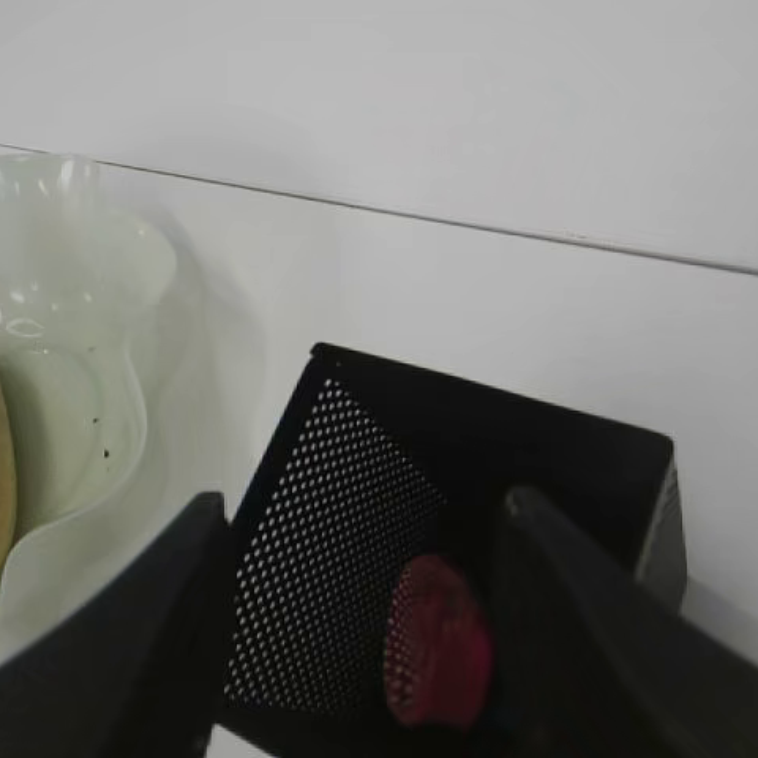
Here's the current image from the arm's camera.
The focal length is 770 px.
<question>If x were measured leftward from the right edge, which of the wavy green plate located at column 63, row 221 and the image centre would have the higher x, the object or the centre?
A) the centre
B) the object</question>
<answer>B)</answer>
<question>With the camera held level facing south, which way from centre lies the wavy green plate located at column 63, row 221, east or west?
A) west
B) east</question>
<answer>B)</answer>
